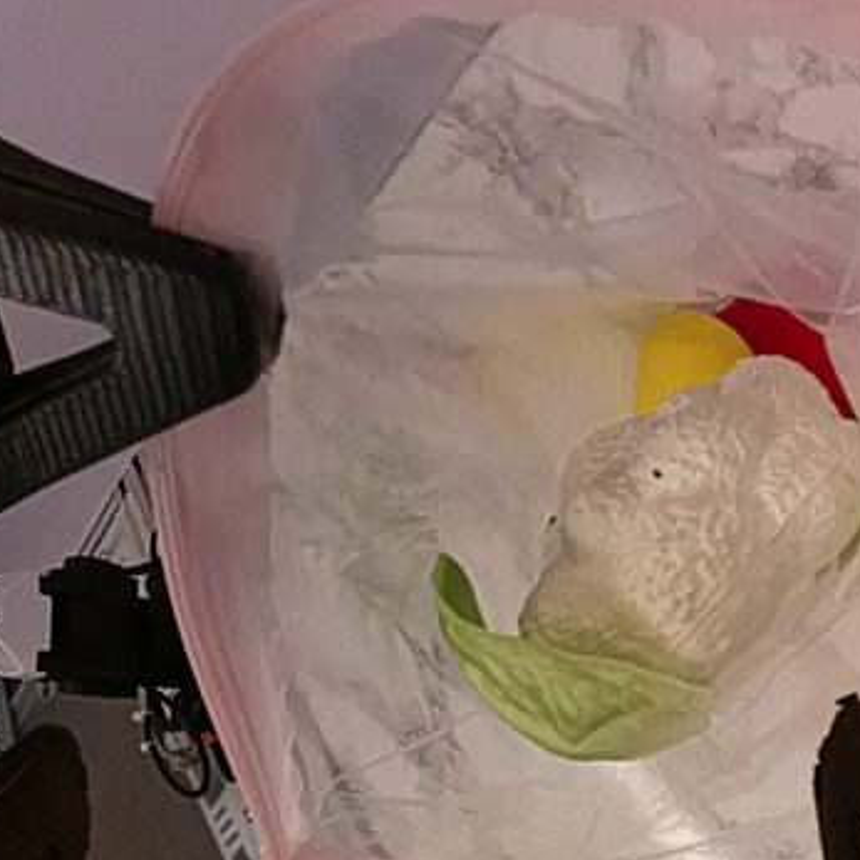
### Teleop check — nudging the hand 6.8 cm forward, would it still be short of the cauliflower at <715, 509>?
Yes.

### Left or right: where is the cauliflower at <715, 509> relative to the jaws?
Right, judging by the image.

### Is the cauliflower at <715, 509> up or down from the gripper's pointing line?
Move the gripper down.

